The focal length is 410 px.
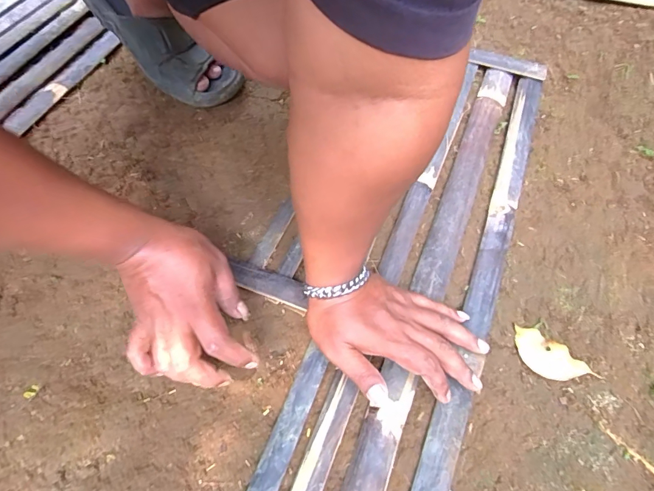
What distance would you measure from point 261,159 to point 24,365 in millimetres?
346

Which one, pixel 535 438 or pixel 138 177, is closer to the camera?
pixel 535 438

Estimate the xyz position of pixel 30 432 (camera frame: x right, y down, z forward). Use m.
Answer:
(-0.269, 0.169, 0.382)

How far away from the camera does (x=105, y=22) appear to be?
58.9 cm

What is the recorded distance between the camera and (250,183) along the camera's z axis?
53.4cm

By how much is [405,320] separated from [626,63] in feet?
2.023

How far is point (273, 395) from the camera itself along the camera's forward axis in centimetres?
40.1

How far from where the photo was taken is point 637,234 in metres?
0.491

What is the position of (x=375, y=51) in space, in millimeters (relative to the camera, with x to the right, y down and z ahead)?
(22, -87, 185)

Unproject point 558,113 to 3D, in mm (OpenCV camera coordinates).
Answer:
(343, -196, 600)

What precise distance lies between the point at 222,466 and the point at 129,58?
616 mm

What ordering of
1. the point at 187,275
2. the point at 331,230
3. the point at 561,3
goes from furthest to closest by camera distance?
the point at 561,3, the point at 187,275, the point at 331,230

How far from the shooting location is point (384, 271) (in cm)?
44.9

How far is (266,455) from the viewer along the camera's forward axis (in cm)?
36.2

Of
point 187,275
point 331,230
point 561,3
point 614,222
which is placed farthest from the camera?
point 561,3

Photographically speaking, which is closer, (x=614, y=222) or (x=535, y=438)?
(x=535, y=438)

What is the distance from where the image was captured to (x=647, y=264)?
0.471m

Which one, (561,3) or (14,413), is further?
(561,3)

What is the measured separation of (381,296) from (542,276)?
20.9 cm

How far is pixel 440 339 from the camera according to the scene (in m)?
0.378

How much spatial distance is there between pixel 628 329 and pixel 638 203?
0.619ft

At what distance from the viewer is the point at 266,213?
0.508 meters
